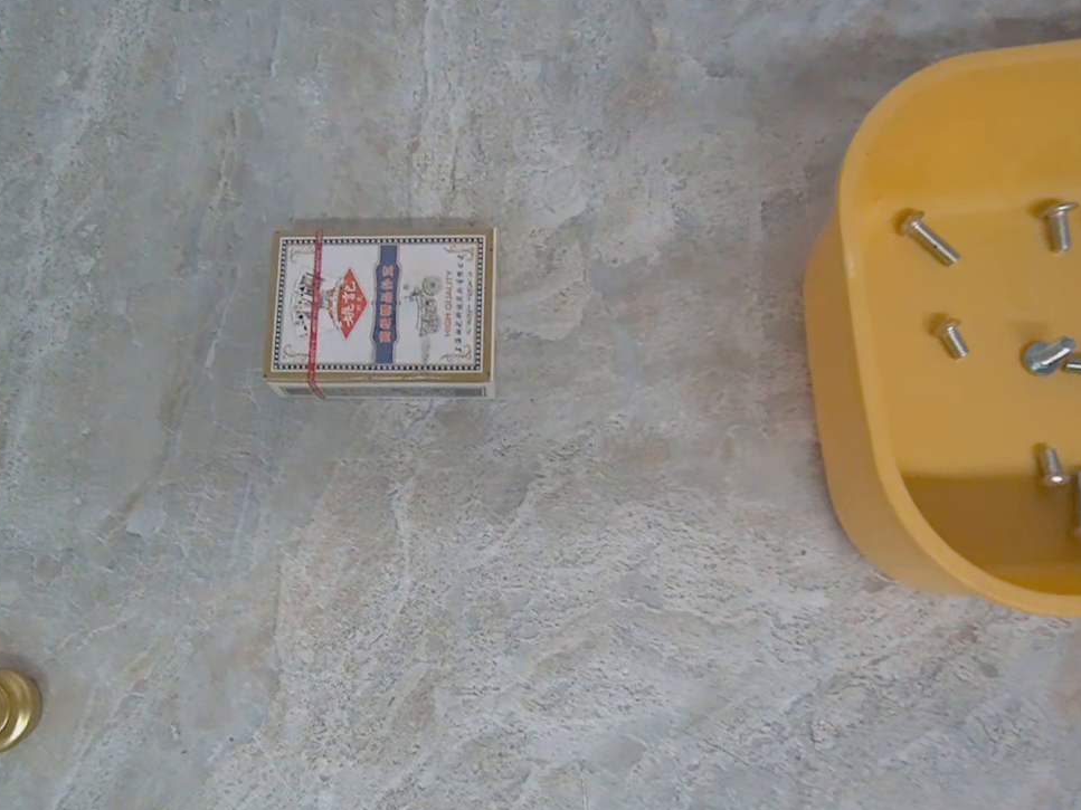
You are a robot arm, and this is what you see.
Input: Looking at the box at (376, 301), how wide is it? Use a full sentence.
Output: Width-wise, the box at (376, 301) comes in at 0.059m.
